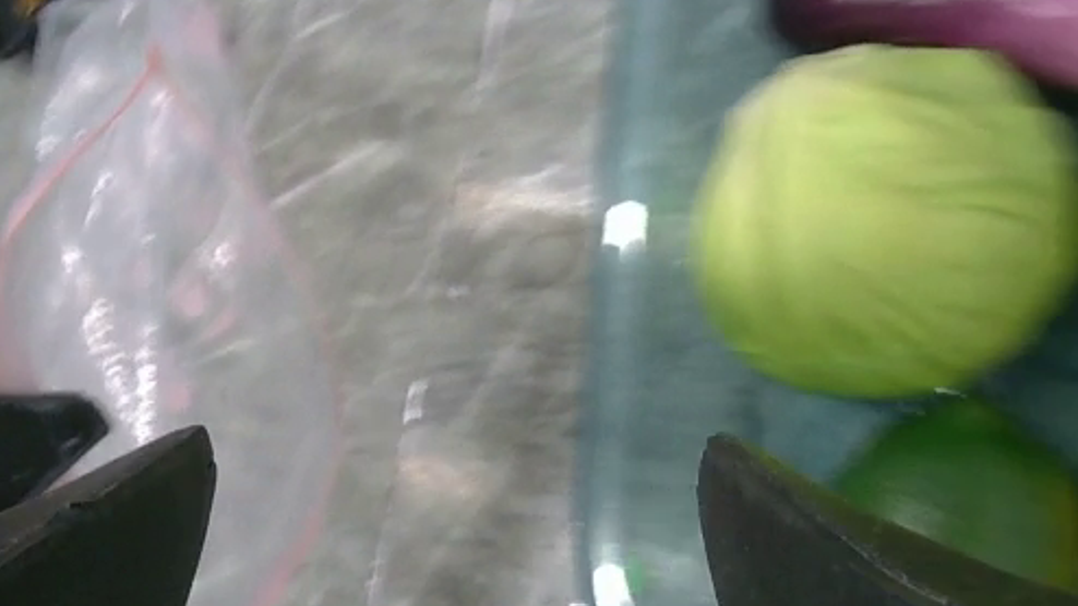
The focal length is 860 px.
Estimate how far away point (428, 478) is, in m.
0.372
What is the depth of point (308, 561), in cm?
40.3
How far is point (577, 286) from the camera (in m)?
0.340
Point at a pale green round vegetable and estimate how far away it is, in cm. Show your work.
Location: (887, 243)
Endpoints: (882, 395), (894, 49)
Apparent size = √((894 - 882)² + (395 - 49)²) = 346 px
Physical size ≈ 9.0 cm
Distance = focal length × physical size / apparent size = 860 × 9.0 / 346 = 22.4 cm
